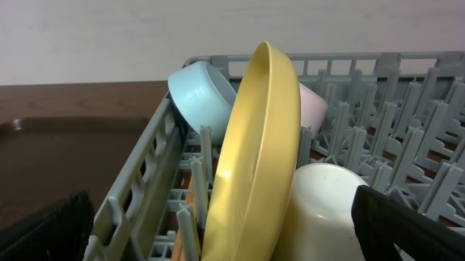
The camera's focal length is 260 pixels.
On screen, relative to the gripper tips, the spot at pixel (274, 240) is lower.
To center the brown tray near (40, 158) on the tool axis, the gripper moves 0.267 m to the left and 0.152 m down.
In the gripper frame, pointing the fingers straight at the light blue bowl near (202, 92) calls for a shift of 0.019 m to the left and 0.036 m down.
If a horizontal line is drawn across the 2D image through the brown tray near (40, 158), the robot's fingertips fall below it.
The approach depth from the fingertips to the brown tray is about 0.255 m.
